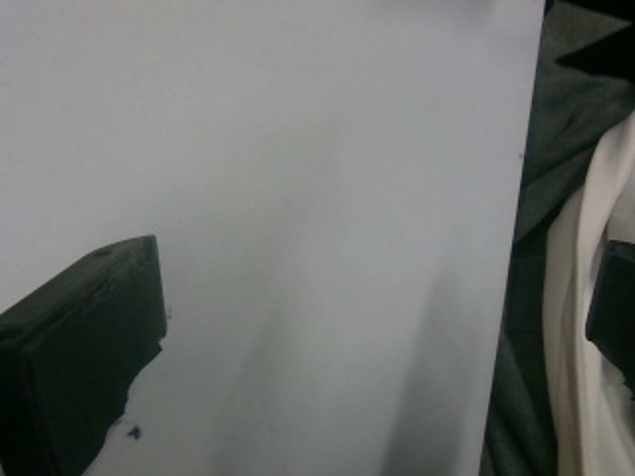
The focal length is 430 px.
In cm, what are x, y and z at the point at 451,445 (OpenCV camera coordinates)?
(4.0, 6.2, 12.6)

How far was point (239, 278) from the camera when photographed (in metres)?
0.14

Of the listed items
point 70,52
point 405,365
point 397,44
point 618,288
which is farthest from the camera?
point 397,44

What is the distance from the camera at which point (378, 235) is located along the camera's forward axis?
0.520 feet

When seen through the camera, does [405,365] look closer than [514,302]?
Yes

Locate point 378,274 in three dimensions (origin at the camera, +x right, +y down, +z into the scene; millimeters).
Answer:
(21, 13, 151)

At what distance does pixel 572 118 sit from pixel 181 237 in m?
0.25

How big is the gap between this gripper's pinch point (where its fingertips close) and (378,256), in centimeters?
4.2

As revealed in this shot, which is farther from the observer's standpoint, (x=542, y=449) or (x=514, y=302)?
(x=514, y=302)

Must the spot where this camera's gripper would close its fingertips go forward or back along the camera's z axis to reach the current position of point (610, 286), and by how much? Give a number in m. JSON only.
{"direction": "back", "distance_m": 0.035}

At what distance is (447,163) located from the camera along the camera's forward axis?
0.18 meters

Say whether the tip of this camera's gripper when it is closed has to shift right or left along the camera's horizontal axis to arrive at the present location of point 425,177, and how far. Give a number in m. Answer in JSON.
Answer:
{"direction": "right", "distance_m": 0.030}

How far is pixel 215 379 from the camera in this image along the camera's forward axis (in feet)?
0.42

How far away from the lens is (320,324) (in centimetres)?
14.0

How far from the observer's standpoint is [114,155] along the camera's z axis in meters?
0.16

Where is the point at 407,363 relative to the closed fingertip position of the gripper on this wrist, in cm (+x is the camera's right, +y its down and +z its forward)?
(1.5, 3.3, 2.4)

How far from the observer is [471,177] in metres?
0.18

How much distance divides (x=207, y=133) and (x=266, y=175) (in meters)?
0.03

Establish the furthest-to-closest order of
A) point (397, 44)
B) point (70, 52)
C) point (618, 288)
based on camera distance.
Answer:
1. point (397, 44)
2. point (70, 52)
3. point (618, 288)

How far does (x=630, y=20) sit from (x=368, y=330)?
311mm

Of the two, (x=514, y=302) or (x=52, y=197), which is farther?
(x=514, y=302)

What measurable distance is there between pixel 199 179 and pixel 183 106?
0.04 m

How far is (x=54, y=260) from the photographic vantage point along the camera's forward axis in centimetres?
14.1

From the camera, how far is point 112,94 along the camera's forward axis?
0.18 metres

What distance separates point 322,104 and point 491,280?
10.2cm

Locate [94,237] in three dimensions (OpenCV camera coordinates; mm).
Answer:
(-74, 0, 147)

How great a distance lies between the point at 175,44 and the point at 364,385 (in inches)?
6.60
